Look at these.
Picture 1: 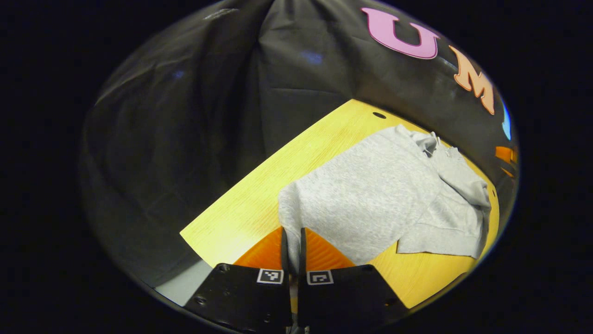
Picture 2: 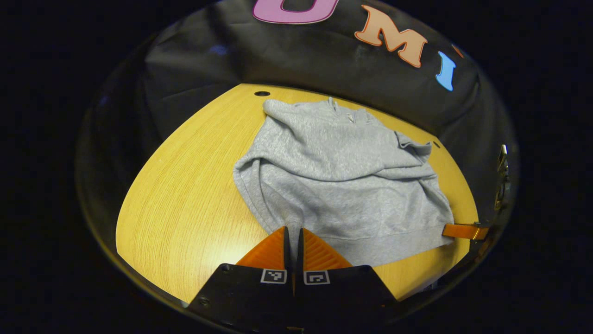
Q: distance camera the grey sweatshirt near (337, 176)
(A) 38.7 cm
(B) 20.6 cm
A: B
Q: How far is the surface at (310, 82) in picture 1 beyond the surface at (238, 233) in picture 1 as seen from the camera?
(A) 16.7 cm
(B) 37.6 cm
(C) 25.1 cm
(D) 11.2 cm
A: B
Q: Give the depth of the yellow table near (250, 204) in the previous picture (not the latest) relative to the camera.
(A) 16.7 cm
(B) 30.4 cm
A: A
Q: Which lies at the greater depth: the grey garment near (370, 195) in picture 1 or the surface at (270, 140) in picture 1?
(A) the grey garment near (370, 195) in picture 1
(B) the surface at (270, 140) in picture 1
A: B
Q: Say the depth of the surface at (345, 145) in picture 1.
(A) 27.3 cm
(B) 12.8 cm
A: A
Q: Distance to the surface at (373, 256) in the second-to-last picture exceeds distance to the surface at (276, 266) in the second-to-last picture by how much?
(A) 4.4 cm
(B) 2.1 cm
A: A
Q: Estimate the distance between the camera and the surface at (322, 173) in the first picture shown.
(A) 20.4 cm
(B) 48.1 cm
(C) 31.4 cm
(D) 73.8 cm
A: A
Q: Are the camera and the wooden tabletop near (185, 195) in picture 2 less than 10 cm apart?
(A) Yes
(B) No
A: B
